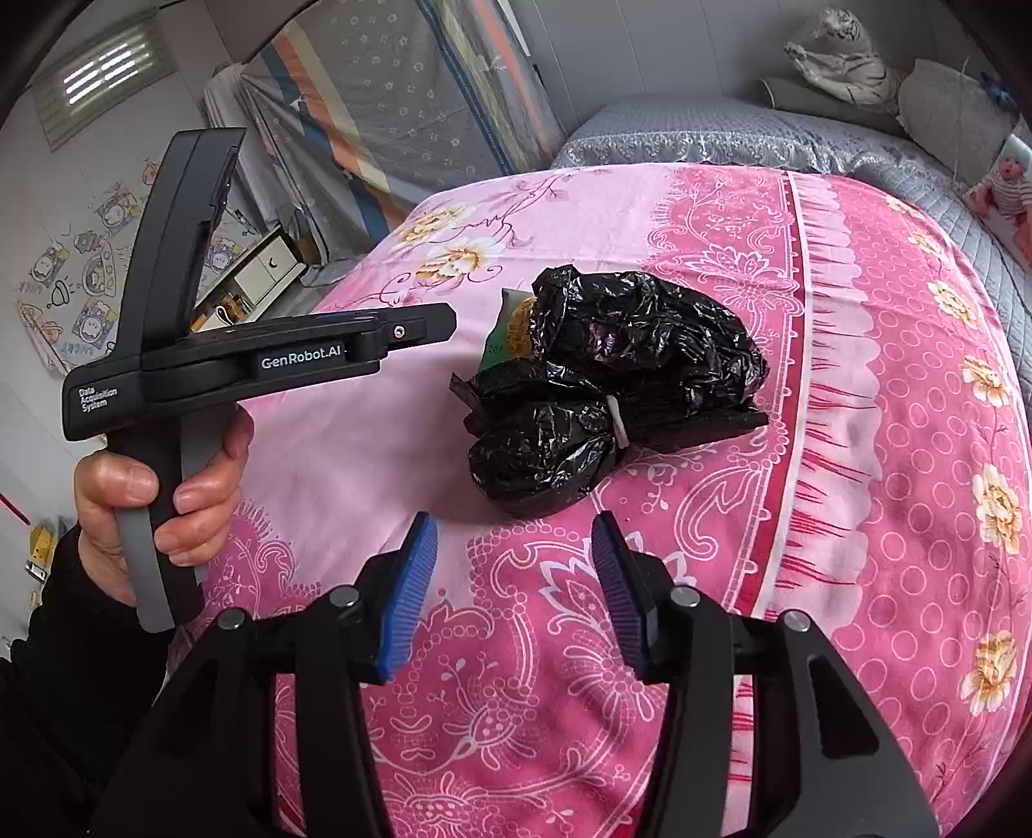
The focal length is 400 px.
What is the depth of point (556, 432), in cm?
15.5
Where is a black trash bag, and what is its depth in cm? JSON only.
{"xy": [539, 423], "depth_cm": 15.5}
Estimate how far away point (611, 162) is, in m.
1.018
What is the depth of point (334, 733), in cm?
4.1
